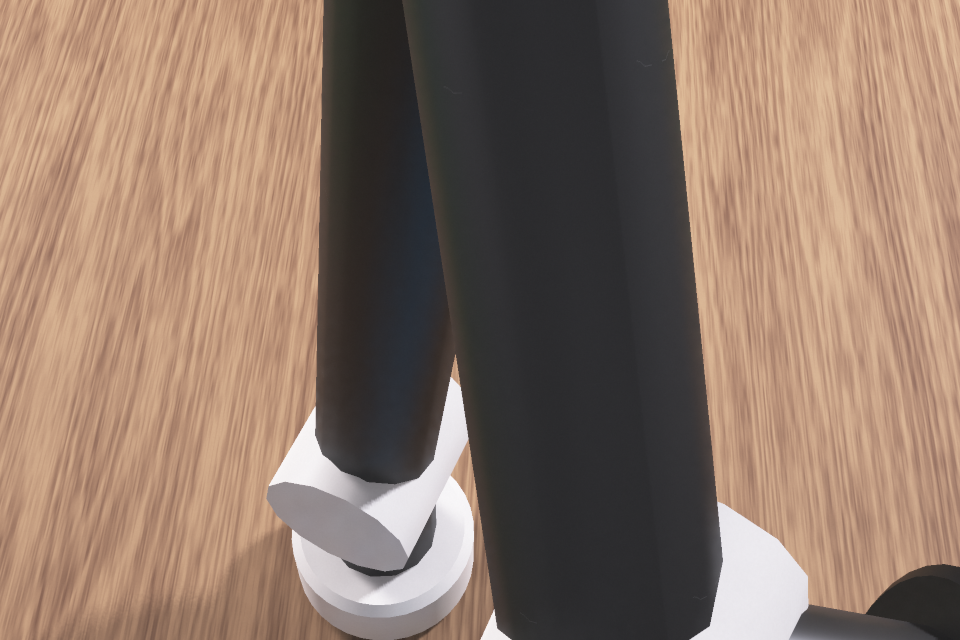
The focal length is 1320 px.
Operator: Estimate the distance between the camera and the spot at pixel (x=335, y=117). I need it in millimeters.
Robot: about 314 mm
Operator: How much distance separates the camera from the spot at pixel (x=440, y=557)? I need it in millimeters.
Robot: about 556 mm
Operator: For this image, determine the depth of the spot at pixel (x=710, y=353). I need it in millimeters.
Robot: about 654 mm
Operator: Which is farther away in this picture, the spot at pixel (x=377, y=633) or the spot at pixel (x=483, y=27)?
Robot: the spot at pixel (x=377, y=633)
